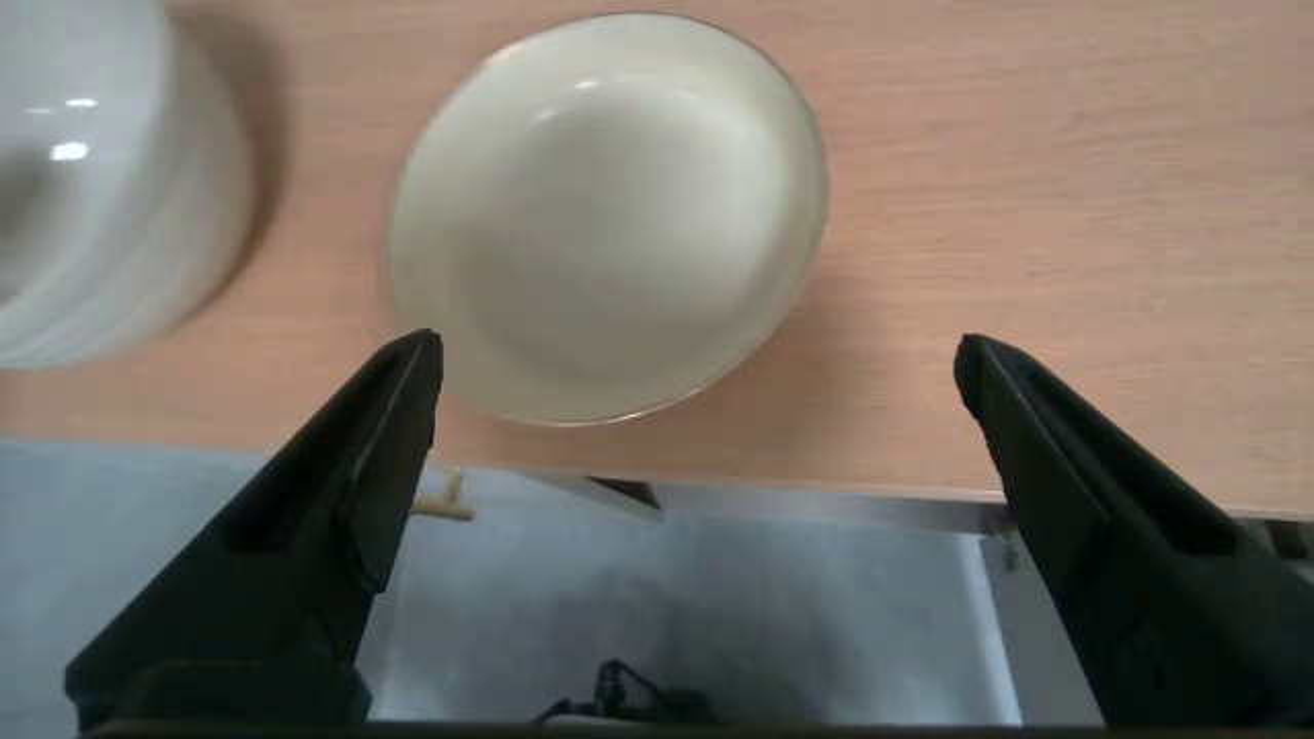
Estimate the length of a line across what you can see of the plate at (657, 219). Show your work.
Physical size ~ 14.9 cm
Edges: (393, 219), (824, 219)
Size in pixels = 824 - 393 = 431 px
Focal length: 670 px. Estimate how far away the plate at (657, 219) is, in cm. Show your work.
Distance from the camera = focal length * physical size / size in pixels = 670 * 14.9 / 431 = 23.2 cm
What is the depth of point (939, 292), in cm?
19.7
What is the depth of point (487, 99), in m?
0.24
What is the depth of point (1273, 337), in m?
0.17
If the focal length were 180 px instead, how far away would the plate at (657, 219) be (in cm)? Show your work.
Distance from the camera = focal length * physical size / size in pixels = 180 * 14.9 / 431 = 6.2 cm
